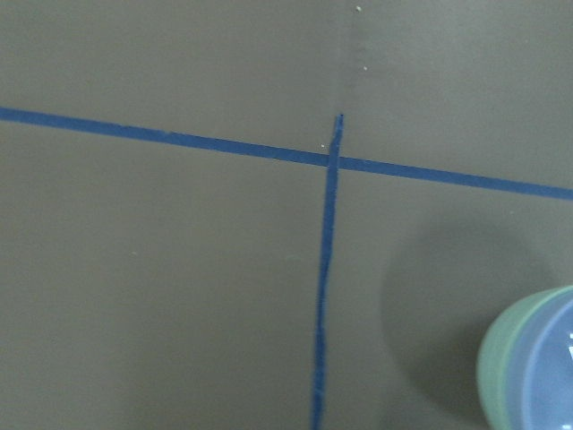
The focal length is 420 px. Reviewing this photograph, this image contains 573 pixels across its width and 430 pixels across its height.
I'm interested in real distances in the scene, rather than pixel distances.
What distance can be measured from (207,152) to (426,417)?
27.4 centimetres

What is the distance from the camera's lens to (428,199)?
0.345m

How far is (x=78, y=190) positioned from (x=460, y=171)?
12.08 inches

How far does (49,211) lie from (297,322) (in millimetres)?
206

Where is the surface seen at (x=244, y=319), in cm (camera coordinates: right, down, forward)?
(-3.2, 7.9, 32.2)

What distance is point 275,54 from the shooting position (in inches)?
13.27

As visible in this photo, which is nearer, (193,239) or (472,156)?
(193,239)

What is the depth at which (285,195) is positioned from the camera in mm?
332

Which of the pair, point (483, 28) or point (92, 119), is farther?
point (483, 28)

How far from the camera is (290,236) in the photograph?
12.99 inches

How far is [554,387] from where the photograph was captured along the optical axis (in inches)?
12.47

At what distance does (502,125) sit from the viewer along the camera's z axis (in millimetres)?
357

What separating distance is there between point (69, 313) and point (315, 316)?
7.31 inches

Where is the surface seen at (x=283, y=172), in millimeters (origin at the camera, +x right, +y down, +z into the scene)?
(-2, -36, 333)

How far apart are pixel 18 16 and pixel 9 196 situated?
5.46 inches

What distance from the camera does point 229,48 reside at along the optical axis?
0.333 meters

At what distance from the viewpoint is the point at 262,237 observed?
328mm

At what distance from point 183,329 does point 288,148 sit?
0.163m

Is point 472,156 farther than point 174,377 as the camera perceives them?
Yes

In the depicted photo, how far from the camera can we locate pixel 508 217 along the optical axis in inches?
13.87

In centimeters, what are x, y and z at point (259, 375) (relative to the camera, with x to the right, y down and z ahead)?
(-2.1, 12.2, 32.0)
